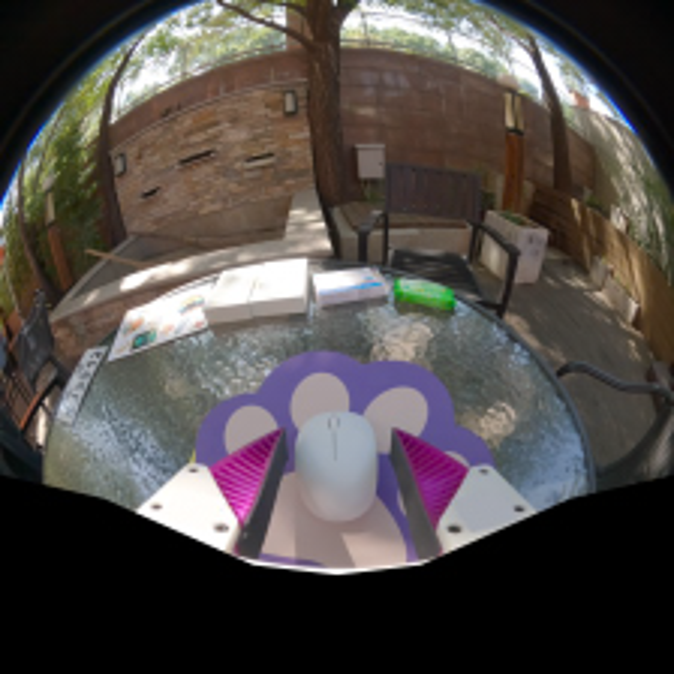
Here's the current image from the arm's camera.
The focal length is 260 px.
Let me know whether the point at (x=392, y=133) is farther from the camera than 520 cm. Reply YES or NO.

NO

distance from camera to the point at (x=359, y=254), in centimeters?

Roughly 86.2 cm

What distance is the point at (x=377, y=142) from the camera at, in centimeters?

Roughly 247.8 cm

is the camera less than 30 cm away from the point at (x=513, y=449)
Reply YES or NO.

YES

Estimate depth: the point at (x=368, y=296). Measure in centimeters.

Roughly 37.8 cm

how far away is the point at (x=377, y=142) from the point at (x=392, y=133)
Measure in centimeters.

Roughly 23.7 cm

